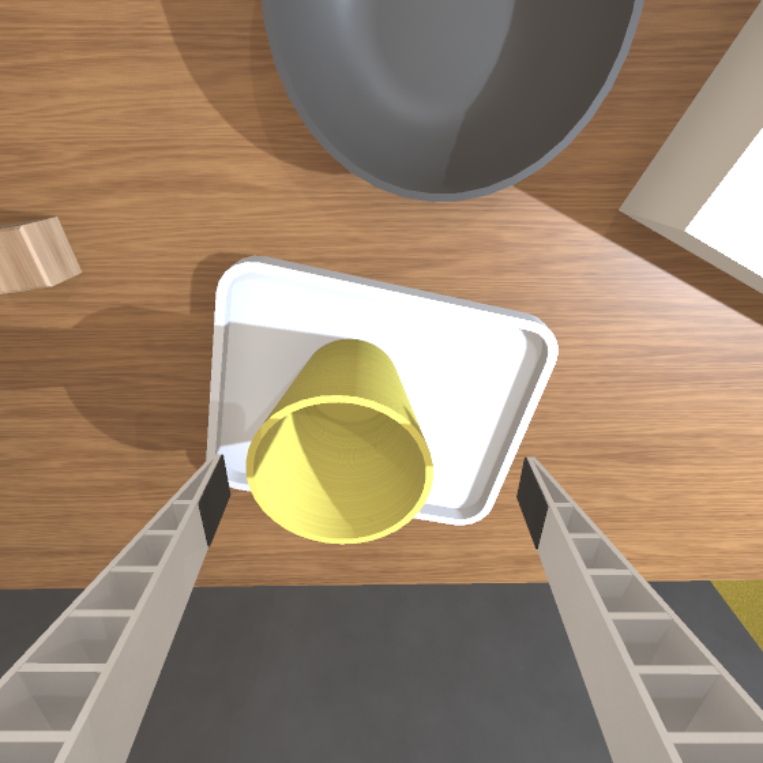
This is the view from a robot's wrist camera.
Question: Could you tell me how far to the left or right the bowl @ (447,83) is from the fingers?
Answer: Right 3 centimetres.

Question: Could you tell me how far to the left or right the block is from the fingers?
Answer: Left 15 centimetres.

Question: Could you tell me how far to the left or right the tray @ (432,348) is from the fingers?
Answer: Right 3 centimetres.

